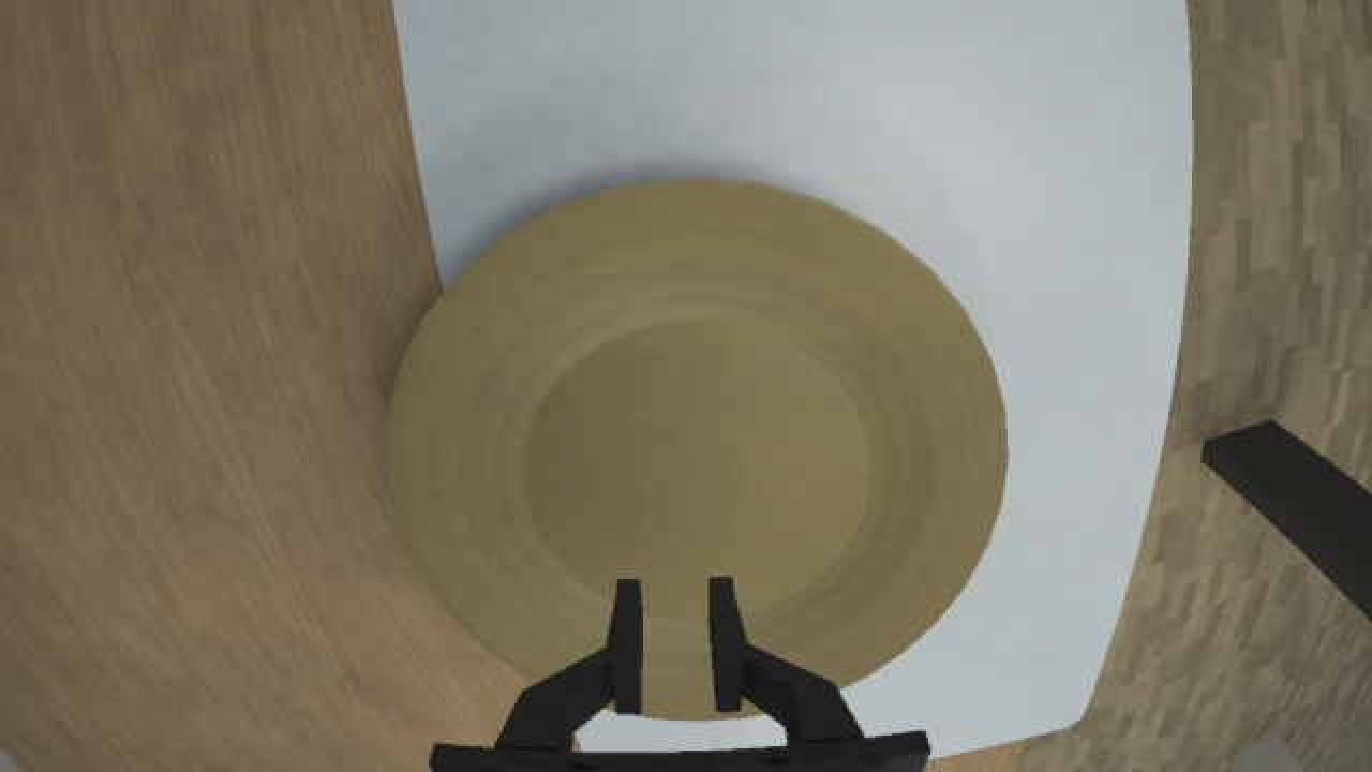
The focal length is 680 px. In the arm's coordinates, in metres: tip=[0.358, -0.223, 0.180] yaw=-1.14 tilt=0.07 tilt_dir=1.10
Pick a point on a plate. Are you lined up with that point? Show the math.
Plate: pixel (697, 436)
Going straight down, the gripper lands at: (682, 434)
Error right in the picture ≈ 0.006 m
Error up in the picture ≈ -0.001 m
Picture right, in the arm's axes = (cos(yaw), sin(yaw)) = (cos(-1.14), sin(-1.14)) = (0.418, -0.909)
Picture up, in the arm's axes = (-sin(yaw), cos(yaw)) = (0.909, 0.418)
Move = error right * picture right + error up * picture up = 0.006 * (0.418, -0.909) + (-0.001) * (0.909, 0.418) = (0.002, -0.006) m
New position = tip + move = (0.358, -0.223) + (0.002, -0.006) = (0.360, -0.229) m
Length of the move = sqrt(0.002^2 + (-0.006)^2) = 0.006 m
Lined up (within 0.02 m)? 0.006 < 0.02, so yes
